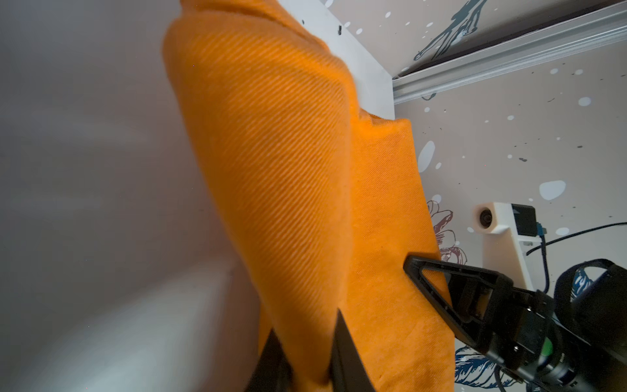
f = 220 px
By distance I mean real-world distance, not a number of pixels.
Q1. dist the point at <400, 23> to the point at <478, 23>?
A1. 16.3 cm.

Q2. The point at <448, 229> closer than the point at <400, 23>?
A2. No.

Q3. Tell me the distance from the viewpoint to the point at <450, 374>.
A3. 18.5 cm.

Q4. ok so the point at <49, 345> and the point at <402, 31>, which one is further away from the camera in this shot
A4. The point at <402, 31>.

Q5. Estimate the camera's range to the point at <478, 23>.
A5. 37.0 cm.

Q6. I'd like the distance from the camera to the point at <87, 94>.
A6. 8.2 cm.

Q7. what is distance between the point at <448, 229> and the point at <402, 31>
A7. 37.7 cm.

